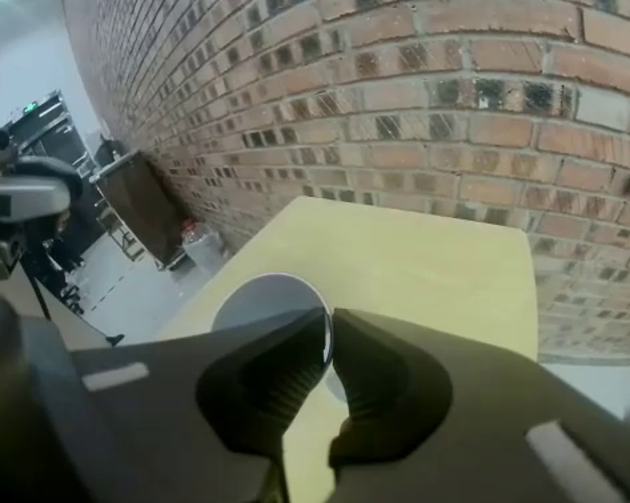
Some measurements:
**Question:** Pick the nearer of the brick wall at (437, 52) and the surface at (328, 25). Answer in a sentence.
**Answer:** The closer one is the brick wall at (437, 52).

**Question:** What's the distance from my viewpoint to the table at (437, 256)? Answer in a sentence.
**Answer:** I'd say 33.8 centimetres.

**Question:** So how far away from us is the surface at (402, 170) in this picture? Answer in a sentence.
**Answer:** The surface at (402, 170) sits about 37.1 centimetres away.

**Question:** the depth at the surface at (264, 257)? Tell me briefly.
**Answer:** About 46.9 centimetres.

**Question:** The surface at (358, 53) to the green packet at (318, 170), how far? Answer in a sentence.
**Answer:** I can't tell, because I don't see any green packet.

